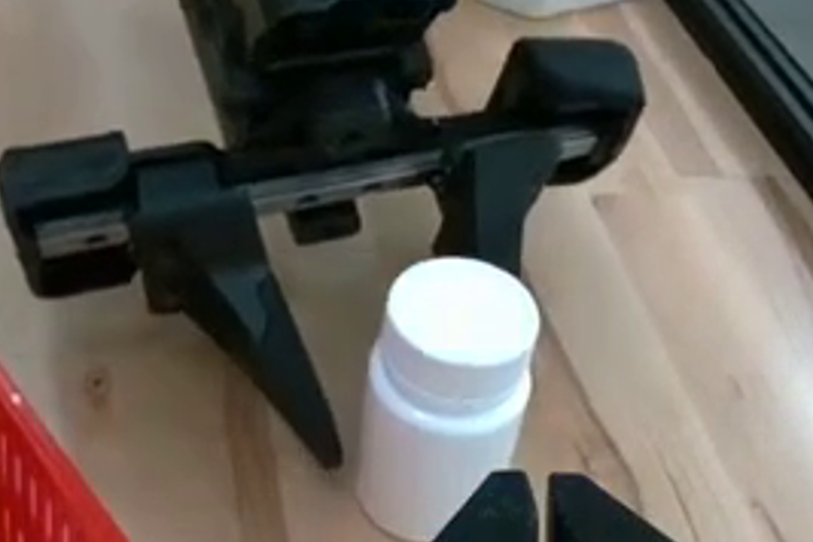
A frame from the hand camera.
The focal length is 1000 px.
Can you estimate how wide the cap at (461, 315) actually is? 3.4 centimetres
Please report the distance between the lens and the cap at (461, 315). 22.7 centimetres
